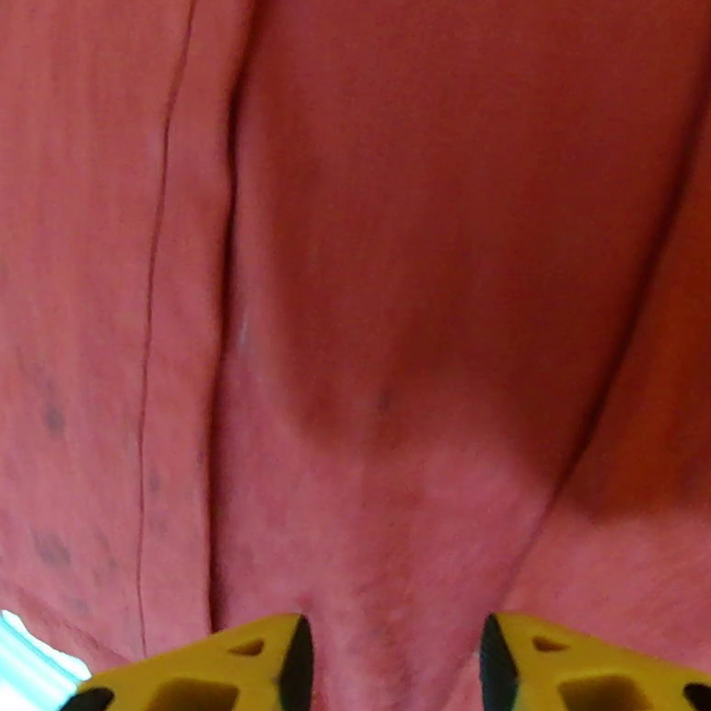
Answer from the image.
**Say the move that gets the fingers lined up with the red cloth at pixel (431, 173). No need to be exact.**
That's 0 inches to the right and 2 inches up.

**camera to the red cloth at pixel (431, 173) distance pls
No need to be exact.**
About 4 inches.

